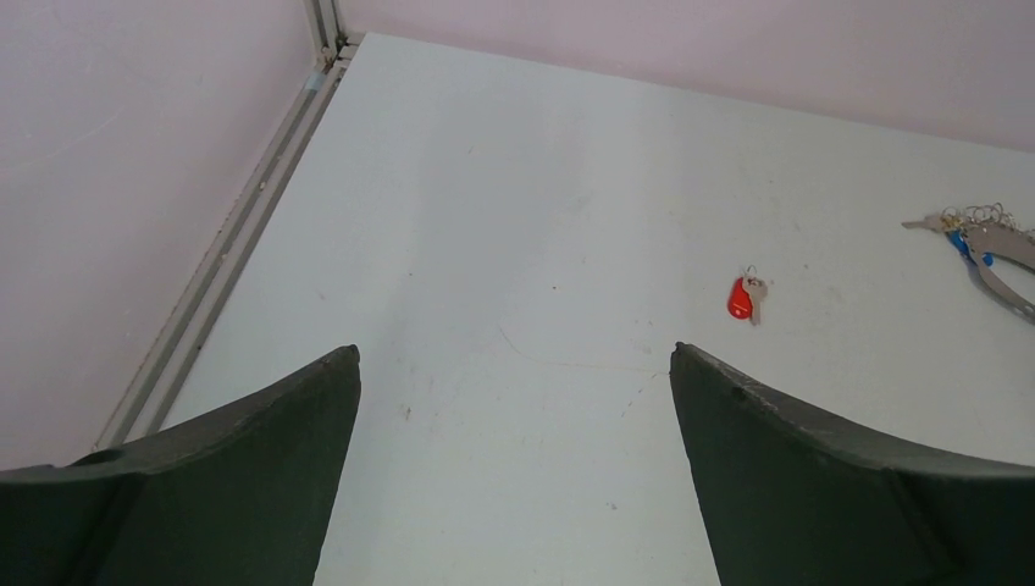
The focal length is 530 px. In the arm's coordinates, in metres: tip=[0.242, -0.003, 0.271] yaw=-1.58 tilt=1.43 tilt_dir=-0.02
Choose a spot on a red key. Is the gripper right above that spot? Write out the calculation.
Red key: at (741, 298)
Going straight down, the gripper lands at: (484, 518)
Gap right in the image ≈ 0.232 m
Gap up in the image ≈ 0.195 m
Image right, in the arm's axes = (cos(yaw), sin(yaw)) = (cos(-1.58), sin(-1.58)) = (-0.009, -1.000)
Image up, in the arm's axes = (-sin(yaw), cos(yaw)) = (1.000, -0.009)
Move = gap right × image right + gap up × image up = 0.232 × (-0.009, -1.000) + 0.195 × (1.000, -0.009) = (0.193, -0.234) m
New position = tip + move = (0.242, -0.003) + (0.193, -0.234) = (0.435, -0.237) m
Distance to move = √(0.193² + (-0.234)²) = 0.303 m
Lined up (within 0.02 m)? 0.303 ≥ 0.02, so no
